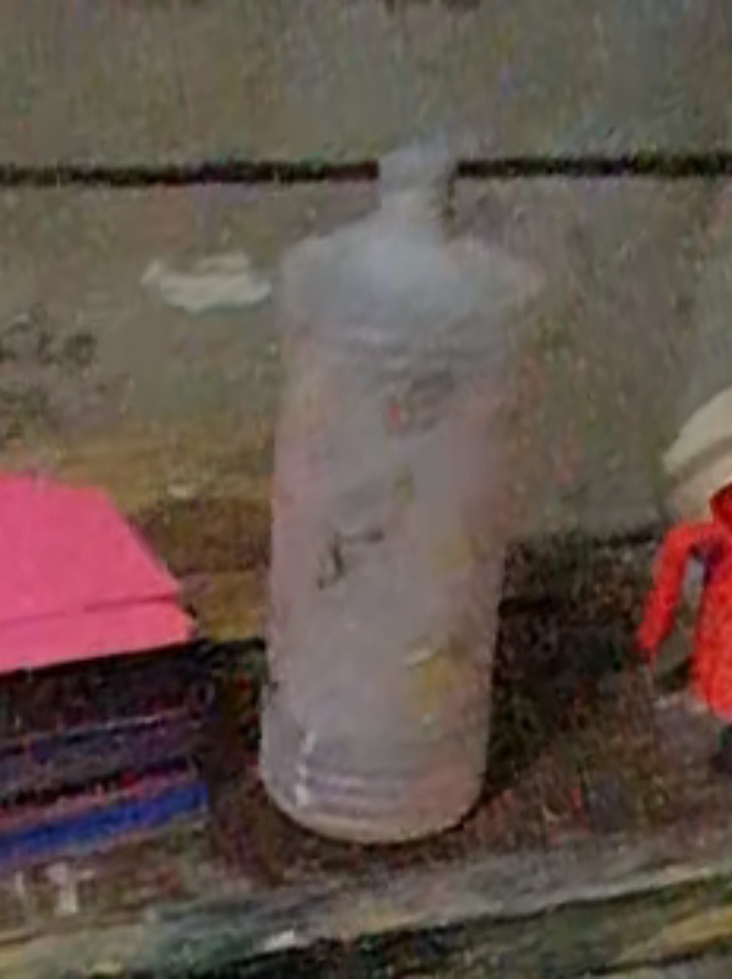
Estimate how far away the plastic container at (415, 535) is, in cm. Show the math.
Edges: (415, 146), (384, 841)
Actual size ≈ 24.9 cm
Size in the image = √((415 − 384)² + (841 − 146)²) = 696 px
Focal length ≈ 1780 px
Depth = focal length × actual size / size in the image = 1780 × 24.9 / 696 = 63.7 cm
